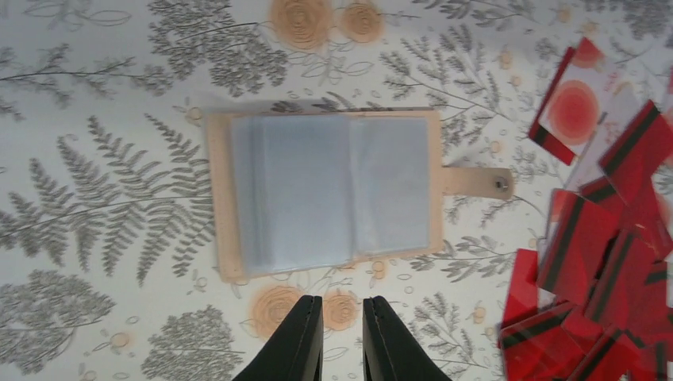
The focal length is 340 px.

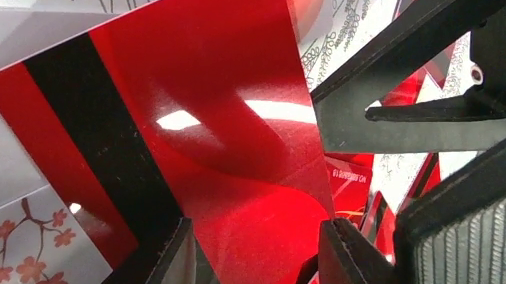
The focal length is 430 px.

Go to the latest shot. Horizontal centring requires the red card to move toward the right.
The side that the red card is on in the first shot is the right.
